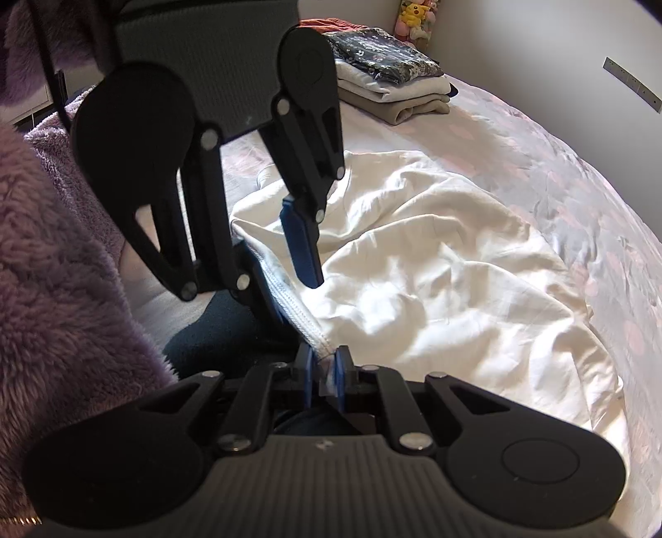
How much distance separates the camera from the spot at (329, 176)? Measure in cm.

Around 15.6 centimetres

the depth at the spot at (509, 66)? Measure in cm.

Around 136.7 centimetres

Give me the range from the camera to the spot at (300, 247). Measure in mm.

Around 164 millimetres

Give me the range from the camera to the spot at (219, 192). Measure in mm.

Around 107 millimetres

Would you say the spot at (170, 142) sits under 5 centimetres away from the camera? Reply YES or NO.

NO

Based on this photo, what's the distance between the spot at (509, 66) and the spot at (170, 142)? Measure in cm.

Around 221.4 centimetres

